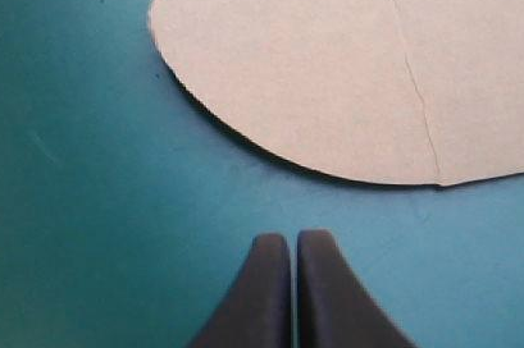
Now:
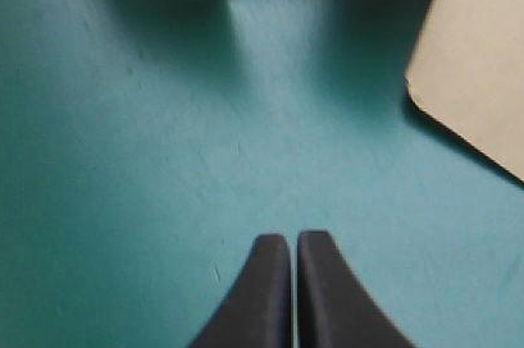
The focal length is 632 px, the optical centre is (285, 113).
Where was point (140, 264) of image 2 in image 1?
[56, 32]
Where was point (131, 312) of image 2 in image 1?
[47, 94]
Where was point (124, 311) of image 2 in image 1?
[38, 92]
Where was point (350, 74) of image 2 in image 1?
out of view
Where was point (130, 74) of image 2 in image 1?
out of view
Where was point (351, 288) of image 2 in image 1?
on the gripper
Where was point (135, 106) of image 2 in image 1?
out of view
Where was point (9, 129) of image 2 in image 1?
out of view
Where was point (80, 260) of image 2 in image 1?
out of view
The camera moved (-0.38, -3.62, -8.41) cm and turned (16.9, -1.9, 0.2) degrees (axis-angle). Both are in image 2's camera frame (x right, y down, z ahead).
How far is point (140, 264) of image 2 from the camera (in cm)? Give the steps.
In image 1: (56, 32)
Lens distortion: small
Without the rotation = (56, 32) rotated by (-16.9, 1.9, -0.2) degrees = (78, 220)
Parallax in x = 78 − 140 = -62 px
Pixels from centre = 78 − 285 = -207 px
Depth = (focal length × move right − pixels from centre × move ahead) / parallax = (632 × (-0.38) − (-207) × (-8.41)) / (-62) = (-240.16 − 1740.87) / (-62) = -1981.03 / (-62) = 32.0 cm
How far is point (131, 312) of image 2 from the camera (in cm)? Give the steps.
In image 1: (47, 94)
Lens distortion: small
Without the rotation = (47, 94) rotated by (-16.9, 1.9, -0.2) degrees = (63, 284)
Parallax in x = 63 − 131 = -68 px
Pixels from centre = 63 − 285 = -222 px
Depth = (focal length × move right − pixels from centre × move ahead) / parallax = (632 × (-0.38) − (-222) × (-8.41)) / (-68) = (-240.16 − 1867.02) / (-68) = -2107.18 / (-68) = 31.0 cm
